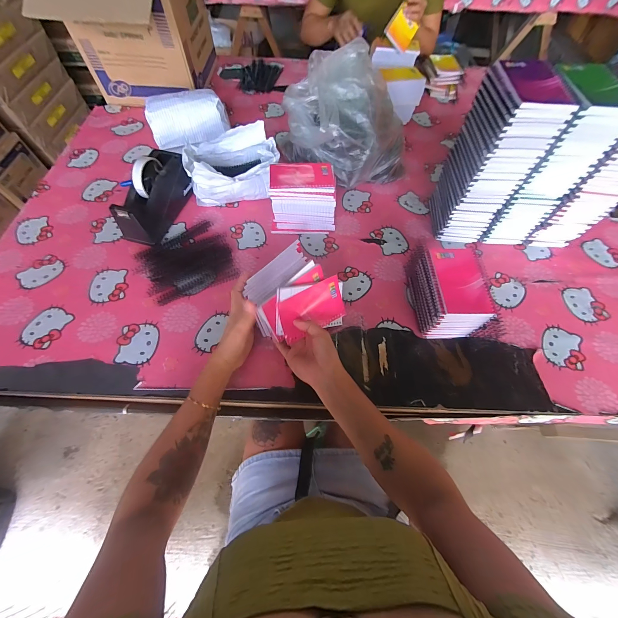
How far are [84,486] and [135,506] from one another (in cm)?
124.4

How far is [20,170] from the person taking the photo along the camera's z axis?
1.671 metres

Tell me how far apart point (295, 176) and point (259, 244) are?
0.163 meters

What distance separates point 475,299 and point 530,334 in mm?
192

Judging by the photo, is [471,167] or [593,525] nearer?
[471,167]

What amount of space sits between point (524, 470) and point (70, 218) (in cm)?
187.8

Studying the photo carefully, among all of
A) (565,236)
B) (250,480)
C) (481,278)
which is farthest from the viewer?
(565,236)

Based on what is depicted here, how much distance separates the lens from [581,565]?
1143 mm

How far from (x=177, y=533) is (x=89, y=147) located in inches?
53.99

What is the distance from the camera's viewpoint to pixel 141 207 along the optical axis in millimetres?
575

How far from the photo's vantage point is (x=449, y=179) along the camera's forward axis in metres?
0.598

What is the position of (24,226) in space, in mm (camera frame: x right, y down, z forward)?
(-652, -190, 653)

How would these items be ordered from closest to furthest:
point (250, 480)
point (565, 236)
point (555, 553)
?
point (250, 480) < point (565, 236) < point (555, 553)

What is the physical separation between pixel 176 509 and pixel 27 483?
1.377 meters

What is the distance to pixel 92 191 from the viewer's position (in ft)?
2.340

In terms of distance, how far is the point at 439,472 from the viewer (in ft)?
1.201

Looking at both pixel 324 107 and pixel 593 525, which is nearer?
pixel 324 107

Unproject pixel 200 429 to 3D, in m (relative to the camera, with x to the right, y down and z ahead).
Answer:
(-0.156, 0.173, 0.409)

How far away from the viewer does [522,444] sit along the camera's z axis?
1.295m

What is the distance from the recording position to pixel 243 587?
21.8 centimetres

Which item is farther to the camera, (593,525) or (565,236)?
(593,525)

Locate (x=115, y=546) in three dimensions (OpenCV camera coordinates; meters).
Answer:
(-0.205, 0.251, 0.301)

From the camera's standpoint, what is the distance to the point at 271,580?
0.222 meters
